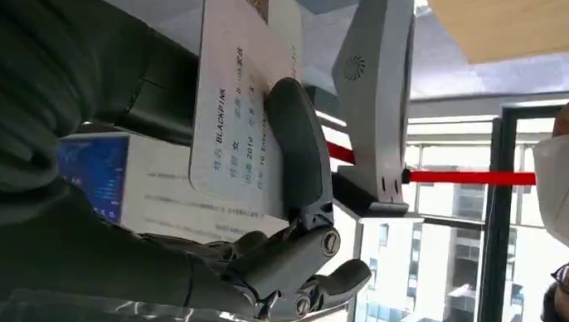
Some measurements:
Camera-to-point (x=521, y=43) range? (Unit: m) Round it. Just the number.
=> 0.5
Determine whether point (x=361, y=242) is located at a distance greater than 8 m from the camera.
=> nope
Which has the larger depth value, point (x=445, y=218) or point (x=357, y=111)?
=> point (x=445, y=218)
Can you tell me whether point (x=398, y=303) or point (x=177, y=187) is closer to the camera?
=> point (x=398, y=303)
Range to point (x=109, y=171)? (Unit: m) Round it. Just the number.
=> 5.1
